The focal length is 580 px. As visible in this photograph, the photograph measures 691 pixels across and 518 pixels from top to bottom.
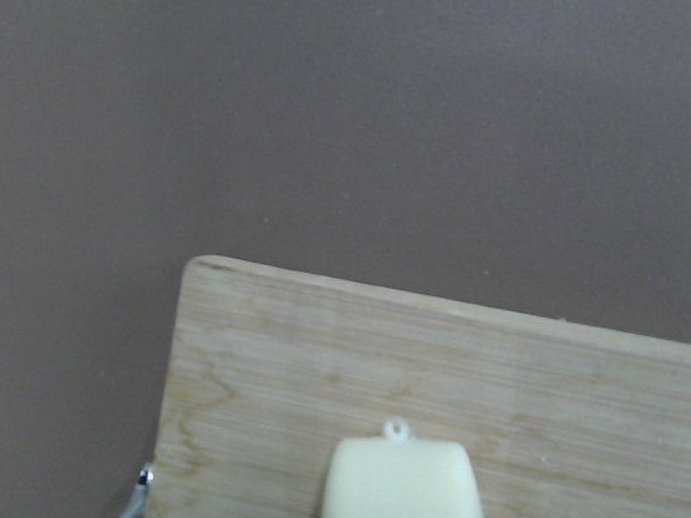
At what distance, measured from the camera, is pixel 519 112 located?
0.538ft

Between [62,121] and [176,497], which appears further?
[62,121]

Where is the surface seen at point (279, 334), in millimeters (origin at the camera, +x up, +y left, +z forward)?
(-20, 18, 154)

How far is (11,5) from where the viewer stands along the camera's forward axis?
179mm

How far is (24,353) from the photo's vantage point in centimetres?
18.1

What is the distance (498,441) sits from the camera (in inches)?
5.86

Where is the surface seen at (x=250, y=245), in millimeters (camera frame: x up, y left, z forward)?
(4, 28, 173)

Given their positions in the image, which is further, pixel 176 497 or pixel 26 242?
pixel 26 242

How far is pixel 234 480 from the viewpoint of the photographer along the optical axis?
0.511ft

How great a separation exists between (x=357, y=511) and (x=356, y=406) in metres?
0.032

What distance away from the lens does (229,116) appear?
0.568 feet

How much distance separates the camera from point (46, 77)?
0.179 m

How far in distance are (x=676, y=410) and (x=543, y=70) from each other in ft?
0.321

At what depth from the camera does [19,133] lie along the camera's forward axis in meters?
0.180

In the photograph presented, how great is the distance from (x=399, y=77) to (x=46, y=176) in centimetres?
11.2

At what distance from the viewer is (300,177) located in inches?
6.74

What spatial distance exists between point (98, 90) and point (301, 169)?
0.221 ft

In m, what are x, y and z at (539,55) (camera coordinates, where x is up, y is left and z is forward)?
(0.058, -0.055, 0.163)

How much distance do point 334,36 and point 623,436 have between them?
13.5 cm

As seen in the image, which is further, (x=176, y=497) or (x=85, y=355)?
(x=85, y=355)

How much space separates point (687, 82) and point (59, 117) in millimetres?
184
